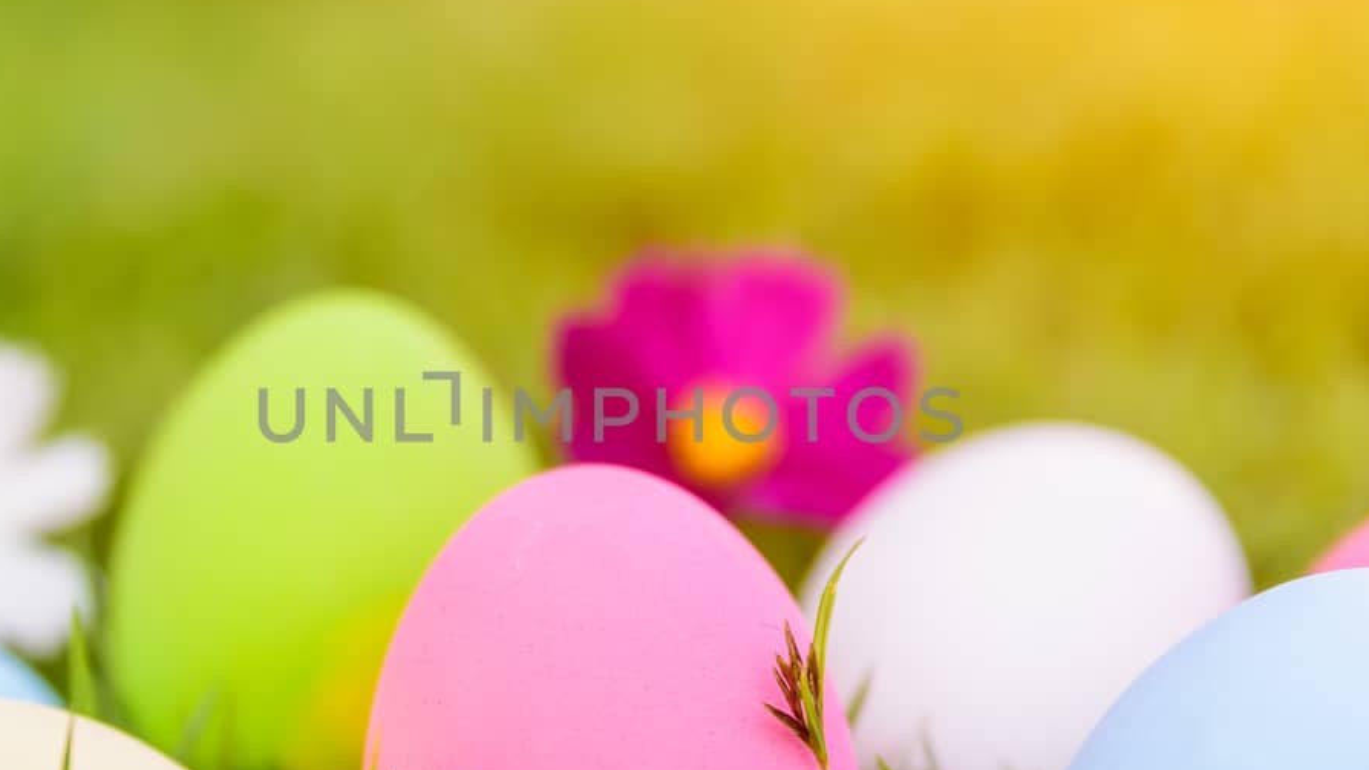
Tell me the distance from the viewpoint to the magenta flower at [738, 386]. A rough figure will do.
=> Around 0.34 m
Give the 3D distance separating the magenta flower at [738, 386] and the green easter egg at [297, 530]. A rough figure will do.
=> Around 0.08 m
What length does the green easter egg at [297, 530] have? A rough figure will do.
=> Around 0.06 m
